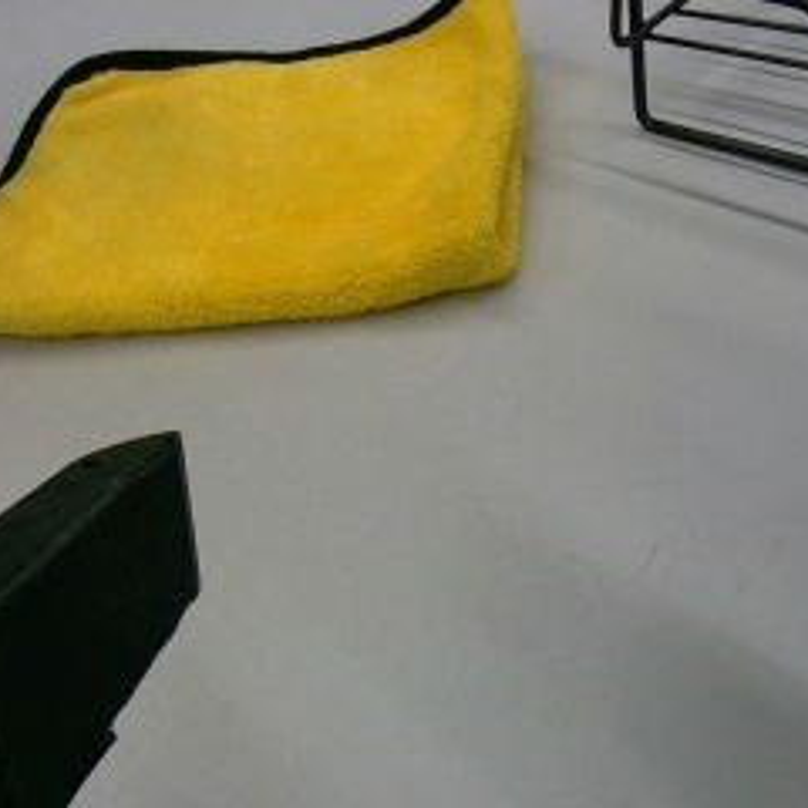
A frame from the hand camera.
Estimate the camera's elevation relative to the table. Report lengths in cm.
14.2

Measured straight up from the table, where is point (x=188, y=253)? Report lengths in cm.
1.6

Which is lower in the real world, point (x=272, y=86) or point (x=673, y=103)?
point (x=673, y=103)

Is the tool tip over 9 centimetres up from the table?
No

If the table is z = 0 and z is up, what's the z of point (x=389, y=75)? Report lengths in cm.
1.8

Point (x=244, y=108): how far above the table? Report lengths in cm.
2.0

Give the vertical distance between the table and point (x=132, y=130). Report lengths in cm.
2.0

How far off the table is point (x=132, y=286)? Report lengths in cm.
1.5

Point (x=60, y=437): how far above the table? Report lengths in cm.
0.0

